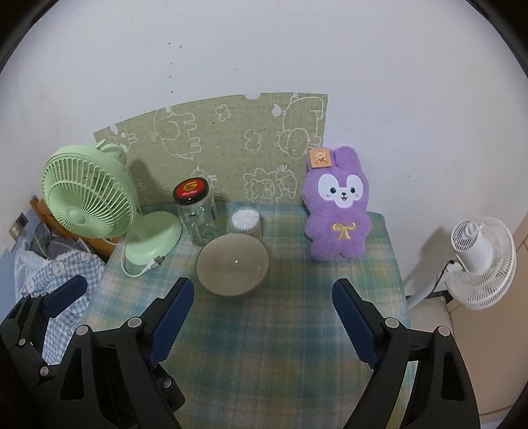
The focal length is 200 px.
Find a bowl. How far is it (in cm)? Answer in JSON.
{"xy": [232, 266], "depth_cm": 37.0}
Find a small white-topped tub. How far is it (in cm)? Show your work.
Position in the image: (246, 222)
Opposite edges: (231, 215), (260, 225)
Size in pixels = sqrt((260 - 231)^2 + (225 - 215)^2) = 31 px
Actual size: about 6.1 cm
Distance = focal length * actual size / size in pixels = 200 * 6.1 / 31 = 39.4 cm
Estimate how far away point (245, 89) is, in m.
0.31
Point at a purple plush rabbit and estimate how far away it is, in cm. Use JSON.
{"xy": [337, 211], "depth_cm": 34.4}
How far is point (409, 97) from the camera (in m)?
0.26
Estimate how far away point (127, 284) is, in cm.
37.7
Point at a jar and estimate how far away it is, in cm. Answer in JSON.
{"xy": [195, 214], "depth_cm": 36.0}
